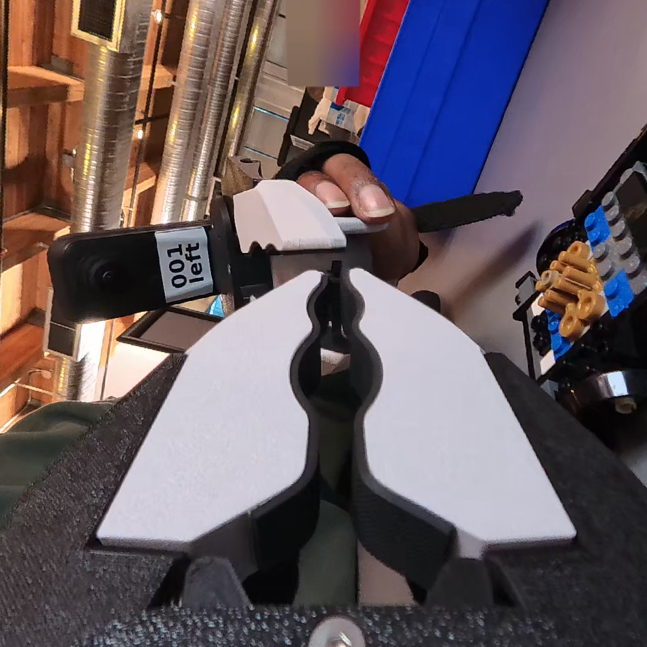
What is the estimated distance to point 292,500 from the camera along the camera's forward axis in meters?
0.070

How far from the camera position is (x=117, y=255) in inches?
9.83

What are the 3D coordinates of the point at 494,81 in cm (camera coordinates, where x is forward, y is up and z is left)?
(37.7, 19.3, -13.6)

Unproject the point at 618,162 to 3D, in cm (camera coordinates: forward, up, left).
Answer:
(13.9, 4.8, -8.7)

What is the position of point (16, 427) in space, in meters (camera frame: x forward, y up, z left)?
(0.426, -0.086, 0.258)

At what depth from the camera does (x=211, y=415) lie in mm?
83

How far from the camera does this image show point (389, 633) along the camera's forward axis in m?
0.052

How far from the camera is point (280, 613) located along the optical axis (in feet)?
0.176

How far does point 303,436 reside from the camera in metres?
0.079

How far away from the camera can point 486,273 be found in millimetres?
298

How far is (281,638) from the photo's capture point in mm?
52

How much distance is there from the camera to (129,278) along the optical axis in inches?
10.07
